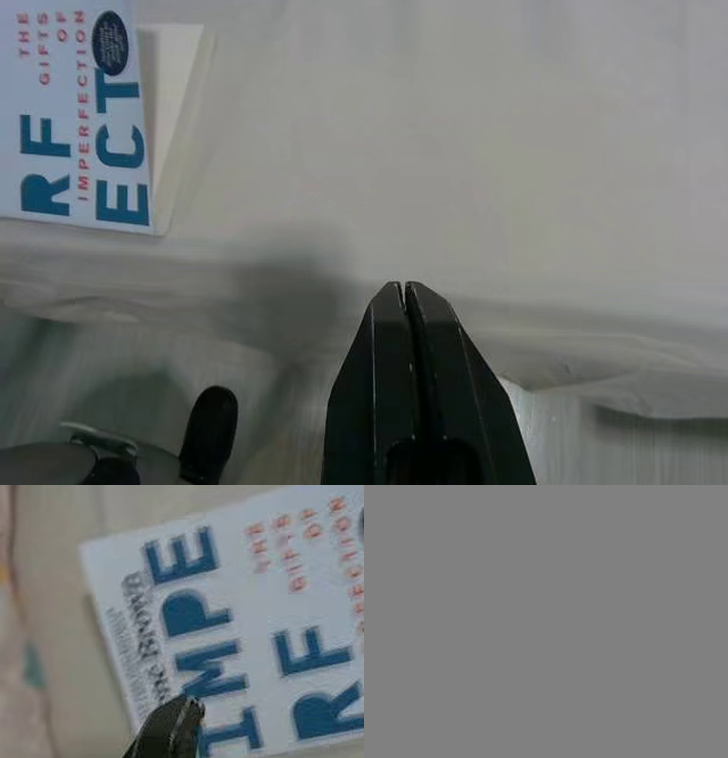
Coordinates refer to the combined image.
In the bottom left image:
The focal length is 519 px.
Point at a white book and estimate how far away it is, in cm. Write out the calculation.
Pixel: (299, 623)
Edge pixels: (254, 496), (328, 741)
Apparent size = √((328 − 254)² + (741 − 496)²) = 256 px
Actual size ≈ 14.6 cm
Depth = focal length × actual size ÷ apparent size = 519 × 14.6 ÷ 256 = 29.6 cm
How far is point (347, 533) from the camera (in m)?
0.28
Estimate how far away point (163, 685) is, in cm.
30.9
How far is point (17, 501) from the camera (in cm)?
41.6
